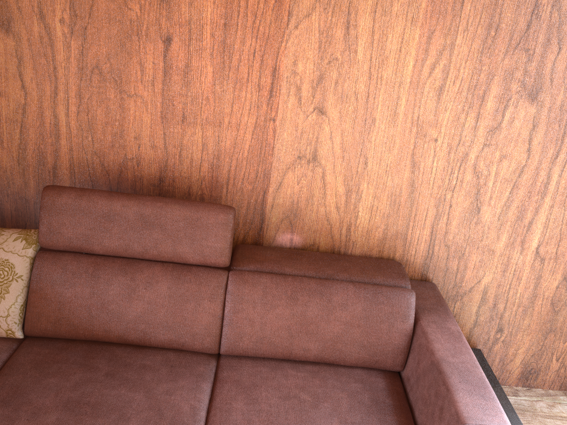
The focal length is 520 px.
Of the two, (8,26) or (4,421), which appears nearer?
(4,421)

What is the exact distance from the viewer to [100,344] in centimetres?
169

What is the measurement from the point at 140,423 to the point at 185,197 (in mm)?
813

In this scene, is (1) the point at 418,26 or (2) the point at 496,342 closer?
(1) the point at 418,26

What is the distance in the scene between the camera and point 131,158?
186cm

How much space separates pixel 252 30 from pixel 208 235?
0.69 m

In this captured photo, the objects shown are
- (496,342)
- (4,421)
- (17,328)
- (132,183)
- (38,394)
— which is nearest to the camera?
(4,421)

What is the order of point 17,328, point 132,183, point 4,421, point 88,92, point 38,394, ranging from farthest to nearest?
1. point 132,183
2. point 88,92
3. point 17,328
4. point 38,394
5. point 4,421

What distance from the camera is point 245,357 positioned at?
67.5 inches

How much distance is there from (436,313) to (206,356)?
0.81m

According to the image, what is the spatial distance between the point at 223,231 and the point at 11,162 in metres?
0.82

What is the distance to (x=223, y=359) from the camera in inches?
66.9

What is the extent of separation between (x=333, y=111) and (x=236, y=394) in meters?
0.98

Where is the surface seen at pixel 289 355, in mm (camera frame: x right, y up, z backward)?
(21, -471, -1703)

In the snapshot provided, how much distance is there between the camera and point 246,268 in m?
1.80

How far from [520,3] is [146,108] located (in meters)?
1.28

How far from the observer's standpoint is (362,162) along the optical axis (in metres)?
1.86

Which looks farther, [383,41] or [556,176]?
[556,176]

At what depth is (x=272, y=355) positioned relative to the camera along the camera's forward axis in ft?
5.59

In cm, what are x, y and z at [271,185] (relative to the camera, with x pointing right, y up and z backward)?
(-4, 10, -190)

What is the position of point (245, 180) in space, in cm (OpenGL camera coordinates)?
(-14, 12, -189)

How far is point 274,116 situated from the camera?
1.81 metres

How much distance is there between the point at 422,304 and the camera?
72.7 inches
